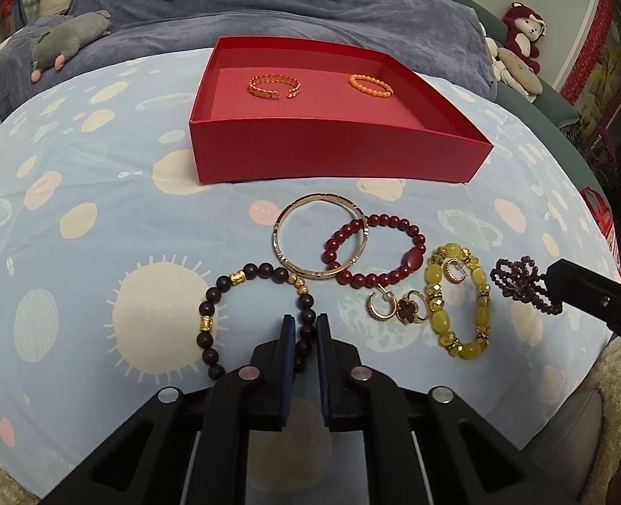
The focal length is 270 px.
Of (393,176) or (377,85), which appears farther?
(377,85)

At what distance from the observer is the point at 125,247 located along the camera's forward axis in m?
0.130

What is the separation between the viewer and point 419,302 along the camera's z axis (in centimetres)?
14.7

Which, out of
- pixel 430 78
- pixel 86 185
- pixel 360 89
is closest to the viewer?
pixel 86 185

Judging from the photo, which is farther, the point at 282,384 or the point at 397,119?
the point at 397,119

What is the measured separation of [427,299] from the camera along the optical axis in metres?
0.149

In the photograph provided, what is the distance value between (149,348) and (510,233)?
11.55 inches

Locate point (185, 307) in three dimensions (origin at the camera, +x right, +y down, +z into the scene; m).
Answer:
(-0.063, 0.028, 0.121)

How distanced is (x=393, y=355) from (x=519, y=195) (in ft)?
0.903

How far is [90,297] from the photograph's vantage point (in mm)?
110

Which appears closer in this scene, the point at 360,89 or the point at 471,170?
the point at 471,170

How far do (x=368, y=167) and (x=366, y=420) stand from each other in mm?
165

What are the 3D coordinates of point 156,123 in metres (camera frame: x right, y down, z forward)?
(-0.145, -0.123, 0.198)

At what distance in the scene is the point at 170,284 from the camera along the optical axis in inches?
4.95

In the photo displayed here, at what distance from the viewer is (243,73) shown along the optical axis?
27.2 centimetres

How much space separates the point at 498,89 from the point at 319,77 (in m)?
1.233

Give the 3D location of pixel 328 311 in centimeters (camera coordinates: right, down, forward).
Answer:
(0.9, 3.0, 13.5)

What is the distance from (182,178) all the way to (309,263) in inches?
4.25

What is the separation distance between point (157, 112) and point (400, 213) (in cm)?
24.9

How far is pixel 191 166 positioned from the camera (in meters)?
0.173

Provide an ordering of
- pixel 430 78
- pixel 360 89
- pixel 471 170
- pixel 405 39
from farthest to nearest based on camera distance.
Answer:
1. pixel 405 39
2. pixel 430 78
3. pixel 360 89
4. pixel 471 170

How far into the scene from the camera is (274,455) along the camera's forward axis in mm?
92

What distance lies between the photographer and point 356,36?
715 millimetres
